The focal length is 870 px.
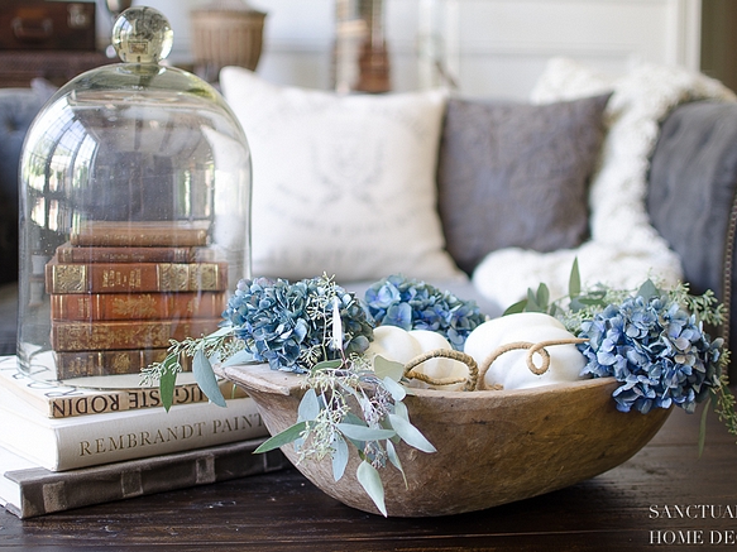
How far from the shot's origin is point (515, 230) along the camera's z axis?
202cm

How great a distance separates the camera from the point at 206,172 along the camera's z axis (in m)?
0.89

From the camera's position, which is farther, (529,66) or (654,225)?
(529,66)

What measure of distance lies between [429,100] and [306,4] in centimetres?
214

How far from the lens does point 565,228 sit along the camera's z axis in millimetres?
2021

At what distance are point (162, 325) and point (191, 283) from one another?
0.05 m

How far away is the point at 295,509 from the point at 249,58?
2901 millimetres

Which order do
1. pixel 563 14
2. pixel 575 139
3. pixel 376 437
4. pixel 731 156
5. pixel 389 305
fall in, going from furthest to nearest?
pixel 563 14, pixel 575 139, pixel 731 156, pixel 389 305, pixel 376 437

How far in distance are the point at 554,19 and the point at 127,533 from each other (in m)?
3.95

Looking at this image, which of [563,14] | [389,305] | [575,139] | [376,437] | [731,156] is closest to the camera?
[376,437]

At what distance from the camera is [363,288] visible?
1829 millimetres

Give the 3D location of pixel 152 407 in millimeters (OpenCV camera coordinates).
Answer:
(-186, 113, 748)

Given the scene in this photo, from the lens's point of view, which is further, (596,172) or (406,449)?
(596,172)

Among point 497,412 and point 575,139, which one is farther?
point 575,139

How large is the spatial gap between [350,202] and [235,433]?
117cm

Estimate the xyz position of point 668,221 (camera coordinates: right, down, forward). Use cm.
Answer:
(66, -12, 193)

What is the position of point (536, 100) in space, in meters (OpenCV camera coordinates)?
(0.43, -0.45, 2.25)

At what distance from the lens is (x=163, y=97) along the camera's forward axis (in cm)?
85

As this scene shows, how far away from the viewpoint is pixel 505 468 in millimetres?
616

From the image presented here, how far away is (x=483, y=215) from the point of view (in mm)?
2037

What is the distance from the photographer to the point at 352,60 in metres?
3.65

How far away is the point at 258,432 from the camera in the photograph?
0.80 metres

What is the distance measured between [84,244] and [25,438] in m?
0.19
